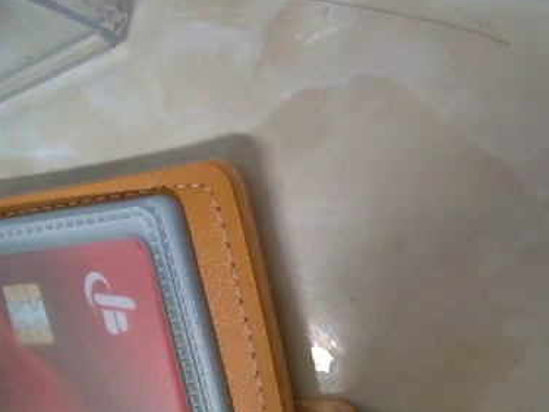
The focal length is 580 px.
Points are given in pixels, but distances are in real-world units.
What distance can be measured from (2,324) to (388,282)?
0.07 metres

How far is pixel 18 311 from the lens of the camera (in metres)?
0.10

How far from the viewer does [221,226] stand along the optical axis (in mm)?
87

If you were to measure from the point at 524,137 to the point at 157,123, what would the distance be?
5.7 cm

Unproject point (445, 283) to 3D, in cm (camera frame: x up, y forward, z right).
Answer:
(-1.1, 7.8, 2.4)

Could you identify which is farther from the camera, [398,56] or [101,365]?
[101,365]

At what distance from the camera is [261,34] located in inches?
3.33

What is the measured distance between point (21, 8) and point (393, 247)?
0.07 meters

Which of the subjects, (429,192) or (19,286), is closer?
(429,192)

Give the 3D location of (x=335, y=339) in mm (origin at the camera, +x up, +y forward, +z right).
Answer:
(-21, 88, 10)

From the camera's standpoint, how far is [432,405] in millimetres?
83

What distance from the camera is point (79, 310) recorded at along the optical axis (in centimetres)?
9.9

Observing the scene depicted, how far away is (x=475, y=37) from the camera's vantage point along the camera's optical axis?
7.1 centimetres

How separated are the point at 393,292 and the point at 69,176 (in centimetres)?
6.1

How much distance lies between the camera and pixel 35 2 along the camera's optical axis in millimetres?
103

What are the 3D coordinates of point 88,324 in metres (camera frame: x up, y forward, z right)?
(-0.020, 0.099, -0.030)

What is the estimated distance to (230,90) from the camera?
0.291ft

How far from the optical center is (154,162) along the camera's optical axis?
0.10 meters

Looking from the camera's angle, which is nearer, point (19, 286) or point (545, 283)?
point (545, 283)

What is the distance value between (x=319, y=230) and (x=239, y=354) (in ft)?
0.07
